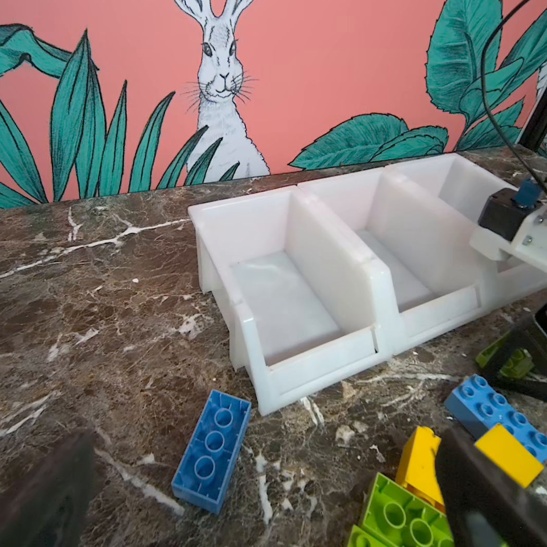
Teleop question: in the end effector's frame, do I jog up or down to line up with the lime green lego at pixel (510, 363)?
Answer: down
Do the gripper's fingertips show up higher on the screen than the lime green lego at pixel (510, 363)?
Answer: no
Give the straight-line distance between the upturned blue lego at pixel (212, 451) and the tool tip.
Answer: 15.9 centimeters
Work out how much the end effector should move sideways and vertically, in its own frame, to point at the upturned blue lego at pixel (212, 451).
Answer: left by 3.0 centimeters, down by 12.8 centimeters
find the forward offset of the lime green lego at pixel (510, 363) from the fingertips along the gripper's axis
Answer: 15.1 centimeters
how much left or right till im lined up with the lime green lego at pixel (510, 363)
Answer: right by 20.5 centimeters
